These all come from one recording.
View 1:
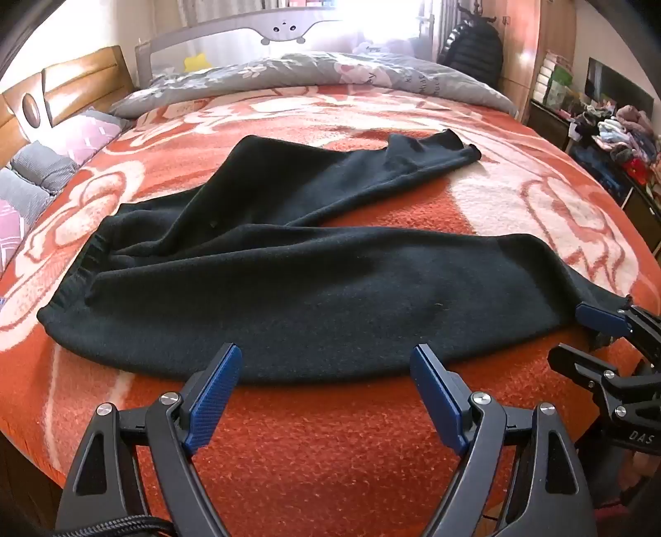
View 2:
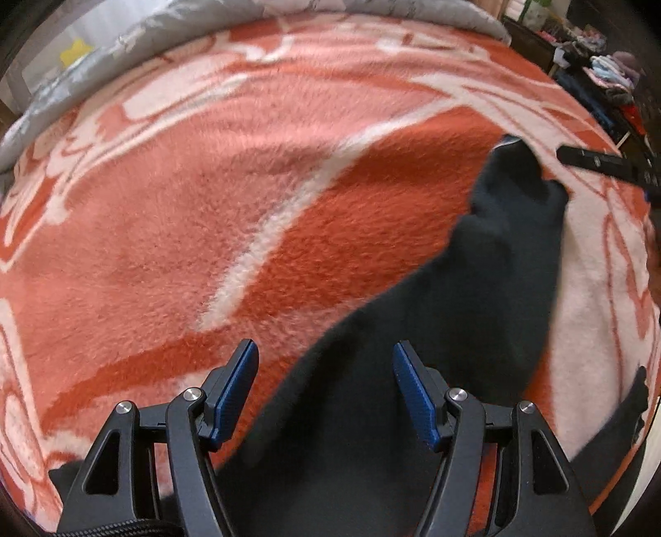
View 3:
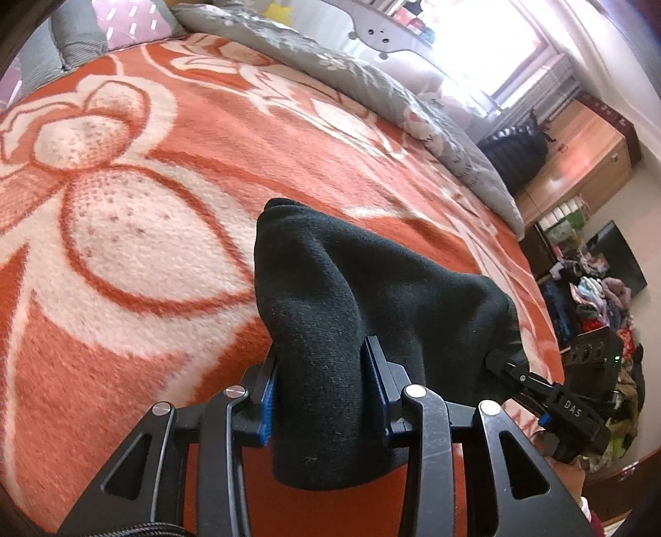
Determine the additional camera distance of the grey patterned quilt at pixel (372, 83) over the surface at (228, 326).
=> around 49.0cm
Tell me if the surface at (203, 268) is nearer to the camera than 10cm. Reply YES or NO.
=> NO
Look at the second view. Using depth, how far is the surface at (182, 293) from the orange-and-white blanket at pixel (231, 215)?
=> around 7.9cm
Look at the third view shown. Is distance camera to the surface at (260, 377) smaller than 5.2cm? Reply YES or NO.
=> NO
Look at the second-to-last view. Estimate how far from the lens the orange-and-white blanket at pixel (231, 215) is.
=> around 20.8cm
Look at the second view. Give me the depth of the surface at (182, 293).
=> around 18.8cm
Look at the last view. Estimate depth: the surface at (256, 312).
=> around 21.5cm
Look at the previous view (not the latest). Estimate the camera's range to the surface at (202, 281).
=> around 19.1cm
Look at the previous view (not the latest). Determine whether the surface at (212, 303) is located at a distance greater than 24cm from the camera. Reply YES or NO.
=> NO
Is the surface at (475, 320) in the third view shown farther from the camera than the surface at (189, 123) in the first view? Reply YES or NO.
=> NO
